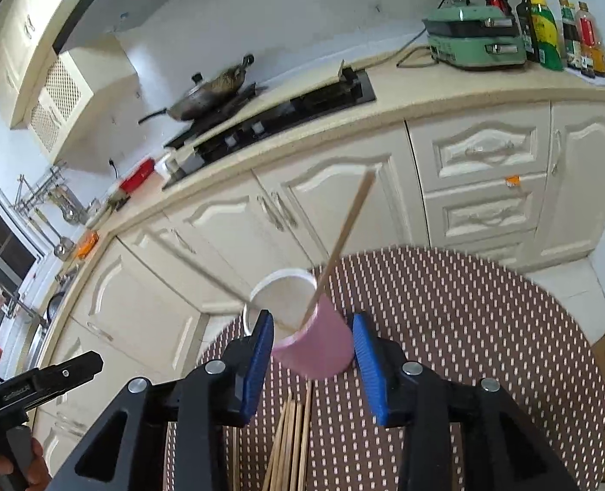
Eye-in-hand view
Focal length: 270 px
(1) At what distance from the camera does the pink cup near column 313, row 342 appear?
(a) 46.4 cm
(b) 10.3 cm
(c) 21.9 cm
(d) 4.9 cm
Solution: c
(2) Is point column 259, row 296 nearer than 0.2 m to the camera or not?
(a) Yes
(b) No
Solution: b
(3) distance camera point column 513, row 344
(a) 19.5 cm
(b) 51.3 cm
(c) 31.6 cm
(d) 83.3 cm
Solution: a
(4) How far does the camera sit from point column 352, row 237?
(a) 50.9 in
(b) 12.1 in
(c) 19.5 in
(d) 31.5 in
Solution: d
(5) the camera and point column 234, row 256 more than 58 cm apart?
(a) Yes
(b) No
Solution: a
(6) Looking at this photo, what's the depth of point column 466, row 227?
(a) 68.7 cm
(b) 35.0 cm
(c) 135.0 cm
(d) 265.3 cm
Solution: a
